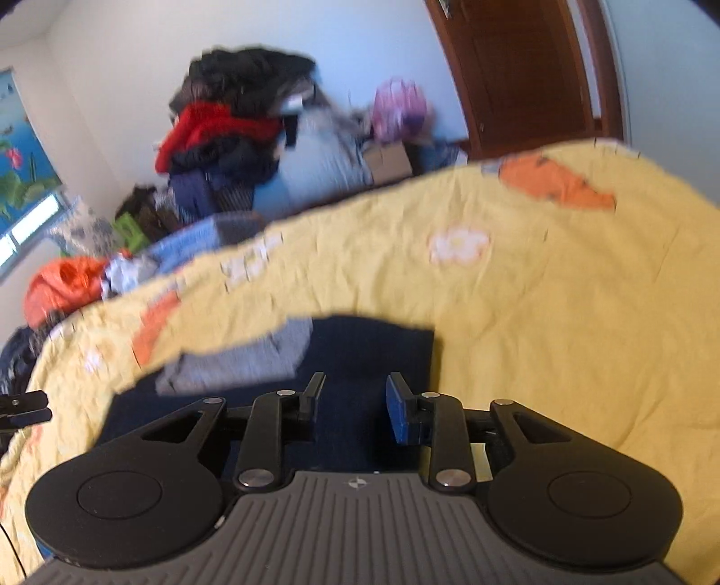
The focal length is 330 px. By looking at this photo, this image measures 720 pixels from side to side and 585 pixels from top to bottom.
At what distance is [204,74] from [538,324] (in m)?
1.809

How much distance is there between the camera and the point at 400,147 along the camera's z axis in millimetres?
1592

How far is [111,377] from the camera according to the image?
40.2cm

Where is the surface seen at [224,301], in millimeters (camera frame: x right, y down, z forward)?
(-171, -3, 413)

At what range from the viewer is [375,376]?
0.240 metres

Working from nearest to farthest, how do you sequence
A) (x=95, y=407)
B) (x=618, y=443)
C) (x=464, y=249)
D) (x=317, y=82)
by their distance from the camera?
(x=618, y=443), (x=464, y=249), (x=95, y=407), (x=317, y=82)

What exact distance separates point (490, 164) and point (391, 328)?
30.4 cm

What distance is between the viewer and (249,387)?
280 mm

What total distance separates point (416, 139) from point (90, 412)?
1.818m

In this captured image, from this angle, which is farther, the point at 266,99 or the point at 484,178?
the point at 266,99

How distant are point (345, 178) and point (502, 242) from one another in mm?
1361

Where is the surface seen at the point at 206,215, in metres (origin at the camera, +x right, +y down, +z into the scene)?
(-0.677, -0.398, 1.375)

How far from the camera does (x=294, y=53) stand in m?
1.576

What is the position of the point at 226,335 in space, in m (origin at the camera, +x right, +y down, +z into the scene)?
(-0.148, 0.037, 0.362)

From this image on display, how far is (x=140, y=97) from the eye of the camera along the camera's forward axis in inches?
67.17

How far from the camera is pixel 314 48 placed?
61.22 inches

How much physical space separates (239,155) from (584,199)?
140.8 cm

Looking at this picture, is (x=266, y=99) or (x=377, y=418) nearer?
(x=377, y=418)

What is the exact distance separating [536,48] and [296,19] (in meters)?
1.429

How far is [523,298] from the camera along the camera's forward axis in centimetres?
23.8

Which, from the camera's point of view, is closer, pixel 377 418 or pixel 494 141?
pixel 377 418

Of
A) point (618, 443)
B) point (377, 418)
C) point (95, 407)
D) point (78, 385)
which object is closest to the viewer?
point (618, 443)

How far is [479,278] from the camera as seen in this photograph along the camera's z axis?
0.895 ft
